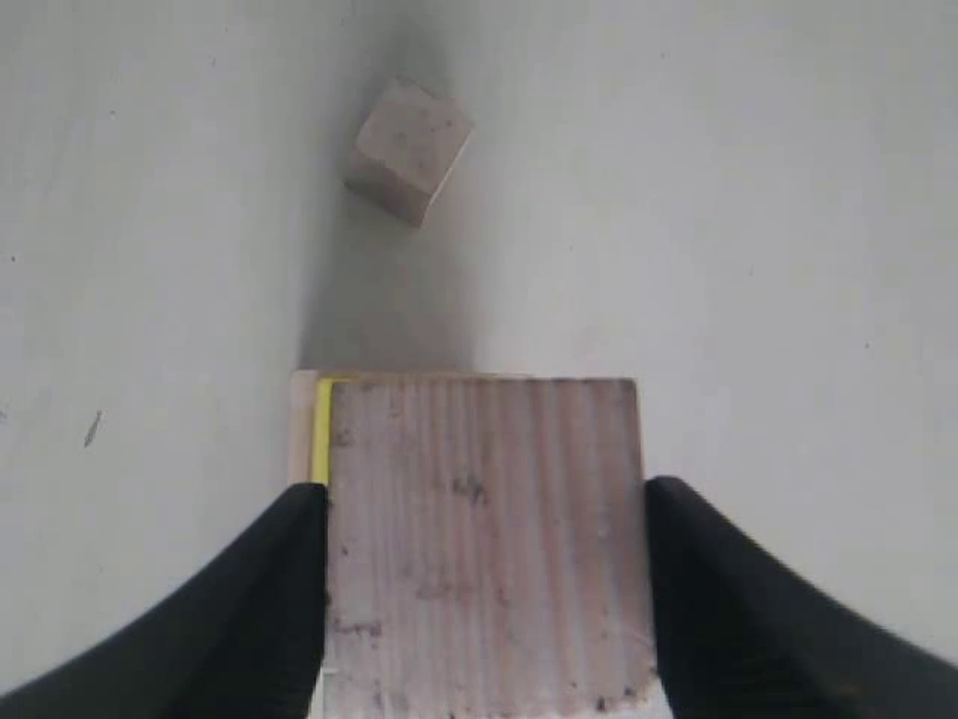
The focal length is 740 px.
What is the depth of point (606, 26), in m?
0.380
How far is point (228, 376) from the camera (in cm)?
30.3
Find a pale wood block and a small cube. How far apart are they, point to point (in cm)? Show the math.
Pale wood block: pixel (487, 475), depth ≈ 10.7 cm
Small cube: pixel (413, 135), depth ≈ 30.1 cm
Gap across the image ≈ 10.4 cm
Depth gap = 30.1 - 10.7 = 19.4 cm
Total distance = √(gap across the image² + depth gap²) = √(10.4² + 19.4²) = 22.0 cm
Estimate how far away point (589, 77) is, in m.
0.371
